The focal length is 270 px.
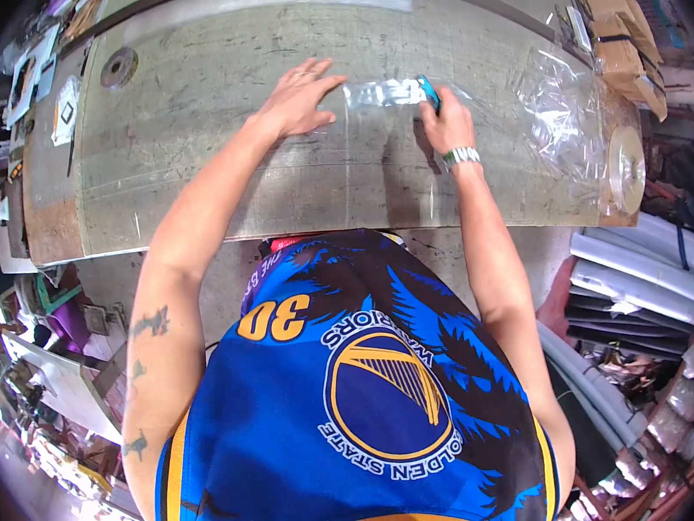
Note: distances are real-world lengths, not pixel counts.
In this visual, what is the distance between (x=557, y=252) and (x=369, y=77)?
193.8cm

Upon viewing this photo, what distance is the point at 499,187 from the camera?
50.6 cm

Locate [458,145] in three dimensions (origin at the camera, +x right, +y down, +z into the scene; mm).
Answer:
(158, -164, 332)

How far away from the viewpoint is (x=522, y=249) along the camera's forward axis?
149.0 cm

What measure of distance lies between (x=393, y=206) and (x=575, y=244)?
194.2 centimetres

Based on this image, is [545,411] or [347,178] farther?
[347,178]

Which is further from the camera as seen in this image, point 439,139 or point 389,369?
point 439,139

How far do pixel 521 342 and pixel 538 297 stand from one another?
1.938 meters

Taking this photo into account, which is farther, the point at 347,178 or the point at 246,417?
the point at 347,178

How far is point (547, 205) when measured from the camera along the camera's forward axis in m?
0.543

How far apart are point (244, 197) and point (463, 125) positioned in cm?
37.8

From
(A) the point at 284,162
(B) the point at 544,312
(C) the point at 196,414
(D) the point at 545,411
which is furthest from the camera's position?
(B) the point at 544,312

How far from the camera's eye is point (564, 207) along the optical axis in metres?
0.555

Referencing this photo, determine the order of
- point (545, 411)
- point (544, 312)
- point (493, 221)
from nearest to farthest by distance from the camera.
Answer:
point (545, 411)
point (493, 221)
point (544, 312)

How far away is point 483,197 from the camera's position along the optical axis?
33.1cm

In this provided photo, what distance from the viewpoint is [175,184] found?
0.401 m

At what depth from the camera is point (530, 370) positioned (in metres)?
0.230

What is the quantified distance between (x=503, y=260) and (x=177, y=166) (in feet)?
1.830

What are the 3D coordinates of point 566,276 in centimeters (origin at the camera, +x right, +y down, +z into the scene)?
(184.5, 14.0, 168.0)

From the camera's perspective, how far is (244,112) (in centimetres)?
38.9

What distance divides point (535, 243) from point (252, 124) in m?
1.851

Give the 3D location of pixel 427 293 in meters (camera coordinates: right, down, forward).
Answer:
(0.091, 0.038, 0.294)

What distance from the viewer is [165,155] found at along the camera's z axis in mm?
385
